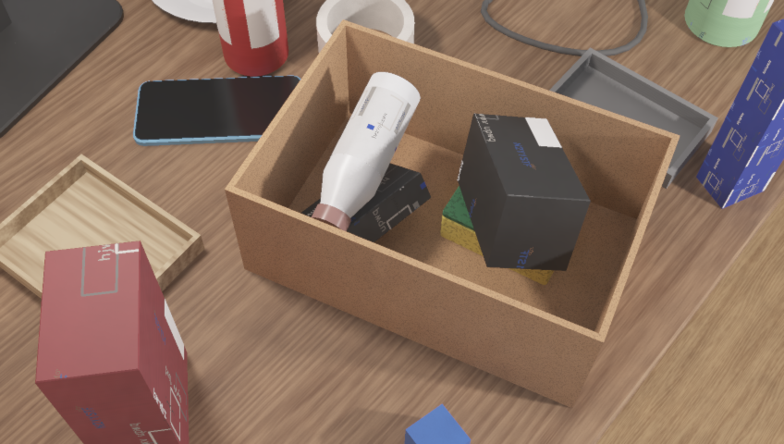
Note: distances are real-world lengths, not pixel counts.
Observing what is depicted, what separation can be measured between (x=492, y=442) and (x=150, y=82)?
1.576 ft

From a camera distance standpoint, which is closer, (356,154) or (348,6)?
(356,154)

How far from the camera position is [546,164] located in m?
0.69

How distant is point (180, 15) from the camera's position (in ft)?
3.04

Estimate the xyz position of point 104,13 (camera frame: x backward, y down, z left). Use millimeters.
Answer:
(-942, -217, 299)

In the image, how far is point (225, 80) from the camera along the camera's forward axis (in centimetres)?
89.5

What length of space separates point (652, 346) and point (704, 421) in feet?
3.02

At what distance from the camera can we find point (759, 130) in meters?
0.74

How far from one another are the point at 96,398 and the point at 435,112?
398 mm

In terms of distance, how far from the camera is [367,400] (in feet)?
2.37

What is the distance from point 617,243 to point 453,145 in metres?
0.17

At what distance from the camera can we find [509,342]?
680mm

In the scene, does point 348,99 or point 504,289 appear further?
point 348,99

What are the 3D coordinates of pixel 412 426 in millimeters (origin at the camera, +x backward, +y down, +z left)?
(-674, 153, -16)

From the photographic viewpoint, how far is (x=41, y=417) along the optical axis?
0.71 metres

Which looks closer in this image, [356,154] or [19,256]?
[356,154]

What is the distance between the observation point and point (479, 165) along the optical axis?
714 mm
